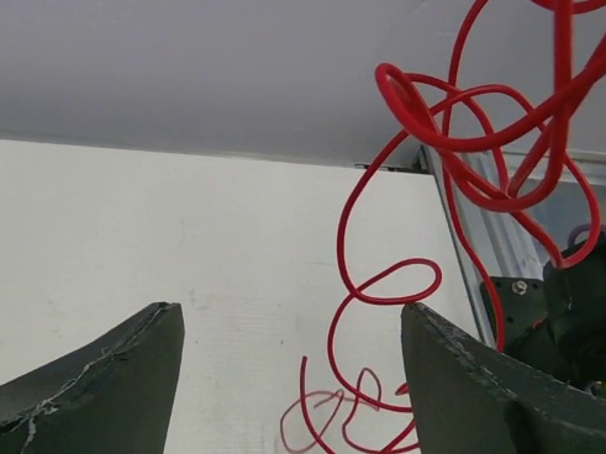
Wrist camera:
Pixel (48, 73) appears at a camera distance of 21.9 in.
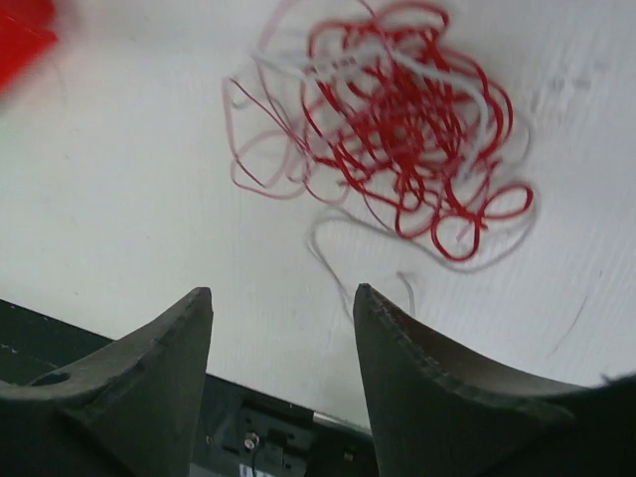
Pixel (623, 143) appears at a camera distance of 8.3 in.
